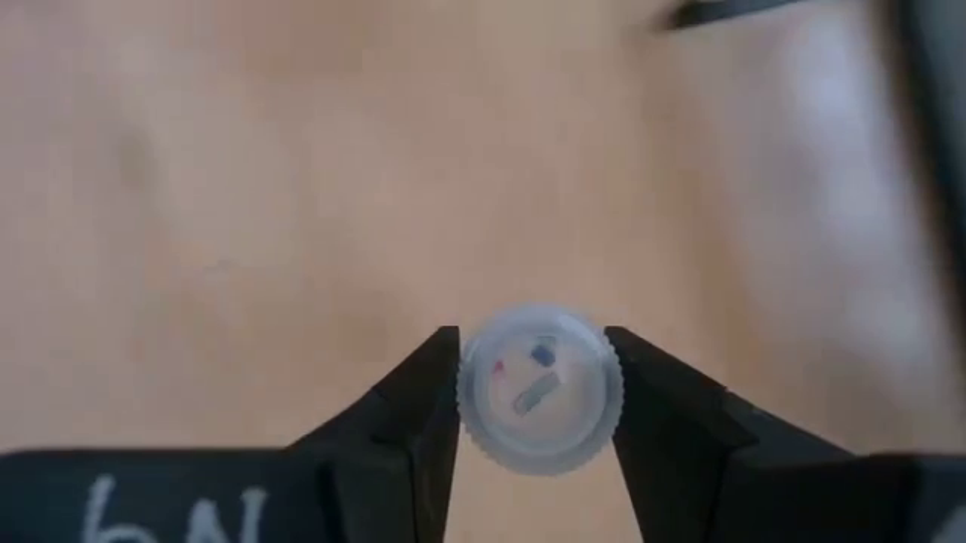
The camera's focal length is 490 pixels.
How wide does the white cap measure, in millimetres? 30
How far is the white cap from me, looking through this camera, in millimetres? 88
